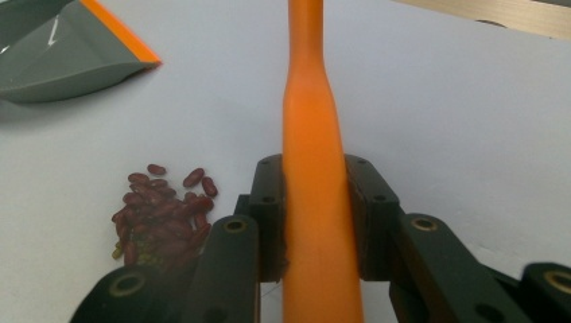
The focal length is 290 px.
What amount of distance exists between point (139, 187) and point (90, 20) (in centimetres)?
23.9

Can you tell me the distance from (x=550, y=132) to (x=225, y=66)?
25.3 cm

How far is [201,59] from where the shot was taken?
10.72 inches

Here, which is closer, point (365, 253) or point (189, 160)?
point (365, 253)

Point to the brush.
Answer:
(313, 167)

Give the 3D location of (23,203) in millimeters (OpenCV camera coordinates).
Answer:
(-178, 29, 198)

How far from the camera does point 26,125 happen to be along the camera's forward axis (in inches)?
9.45

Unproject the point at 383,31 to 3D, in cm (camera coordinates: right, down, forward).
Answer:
(9.2, -12.2, 27.5)

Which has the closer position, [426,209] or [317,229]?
[317,229]

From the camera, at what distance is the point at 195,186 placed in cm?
19.6

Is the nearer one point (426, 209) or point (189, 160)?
point (426, 209)

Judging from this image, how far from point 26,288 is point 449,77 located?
32.1 centimetres

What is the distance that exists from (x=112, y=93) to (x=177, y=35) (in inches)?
3.58

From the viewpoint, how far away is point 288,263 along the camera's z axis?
0.078 meters

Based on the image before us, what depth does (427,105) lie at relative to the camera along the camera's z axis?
0.726ft

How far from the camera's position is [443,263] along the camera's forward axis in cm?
5.5

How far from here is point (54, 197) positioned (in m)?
0.199

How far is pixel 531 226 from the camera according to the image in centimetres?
16.6
